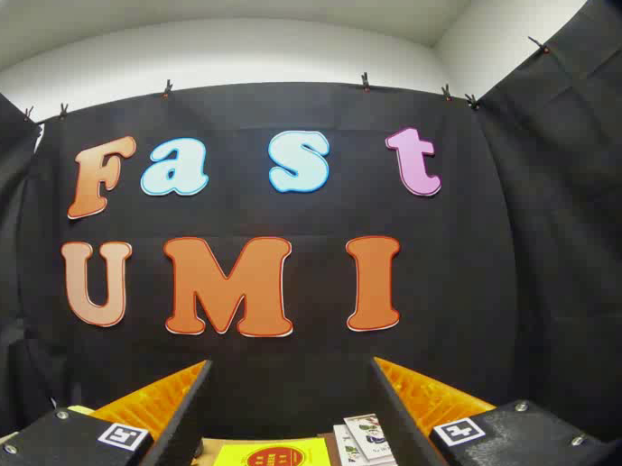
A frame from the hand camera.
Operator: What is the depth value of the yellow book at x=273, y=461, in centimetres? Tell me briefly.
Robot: Around 45.9 centimeters.
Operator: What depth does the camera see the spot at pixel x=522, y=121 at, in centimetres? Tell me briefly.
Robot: Somewhere near 84.4 centimeters.
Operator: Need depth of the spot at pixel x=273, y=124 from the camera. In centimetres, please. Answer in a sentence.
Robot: I'd say 97.0 centimeters.
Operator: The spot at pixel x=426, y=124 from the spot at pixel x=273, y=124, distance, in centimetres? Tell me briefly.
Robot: Best guess: 58.7 centimeters.
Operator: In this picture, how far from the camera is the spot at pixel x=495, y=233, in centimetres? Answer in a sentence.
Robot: Its depth is about 90.6 centimeters.
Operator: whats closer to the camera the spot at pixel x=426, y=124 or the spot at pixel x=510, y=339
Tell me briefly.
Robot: the spot at pixel x=510, y=339
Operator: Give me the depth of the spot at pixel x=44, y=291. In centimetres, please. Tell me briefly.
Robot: 73.5 centimeters.
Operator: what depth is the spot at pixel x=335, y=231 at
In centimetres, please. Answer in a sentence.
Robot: It's 86.4 centimeters away.
